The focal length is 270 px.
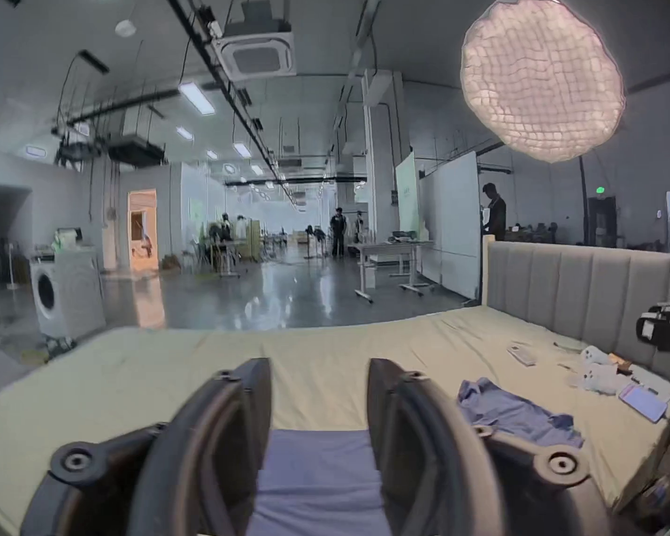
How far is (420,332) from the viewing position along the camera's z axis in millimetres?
1092

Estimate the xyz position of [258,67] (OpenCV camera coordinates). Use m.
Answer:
(-1.028, -2.770, 2.897)

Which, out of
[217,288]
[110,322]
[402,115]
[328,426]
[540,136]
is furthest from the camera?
[402,115]

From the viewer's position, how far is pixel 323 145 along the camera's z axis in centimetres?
791.1

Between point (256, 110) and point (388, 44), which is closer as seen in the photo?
point (388, 44)

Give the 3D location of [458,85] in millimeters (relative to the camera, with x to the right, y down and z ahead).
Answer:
(3643, -5137, 5959)

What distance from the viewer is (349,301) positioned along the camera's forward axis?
3.54 metres

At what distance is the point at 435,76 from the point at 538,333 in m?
7.51

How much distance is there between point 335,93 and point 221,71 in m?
3.89

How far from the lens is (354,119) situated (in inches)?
274.67

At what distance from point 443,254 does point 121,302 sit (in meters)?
4.94

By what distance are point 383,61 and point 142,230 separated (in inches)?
309.30

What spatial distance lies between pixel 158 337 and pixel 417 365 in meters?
1.06

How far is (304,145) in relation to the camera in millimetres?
7857

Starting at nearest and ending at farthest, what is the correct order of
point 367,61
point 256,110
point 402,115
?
point 367,61 → point 402,115 → point 256,110

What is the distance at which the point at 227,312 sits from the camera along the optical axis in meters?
3.12

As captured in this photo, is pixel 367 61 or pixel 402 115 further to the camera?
pixel 402 115

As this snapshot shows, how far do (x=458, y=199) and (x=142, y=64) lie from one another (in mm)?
7090

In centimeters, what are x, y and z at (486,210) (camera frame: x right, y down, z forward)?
(257.4, -93.1, 401.2)

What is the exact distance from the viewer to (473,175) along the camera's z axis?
106.07 inches

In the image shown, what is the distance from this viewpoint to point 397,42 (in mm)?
4417

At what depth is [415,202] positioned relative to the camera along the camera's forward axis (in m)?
4.07
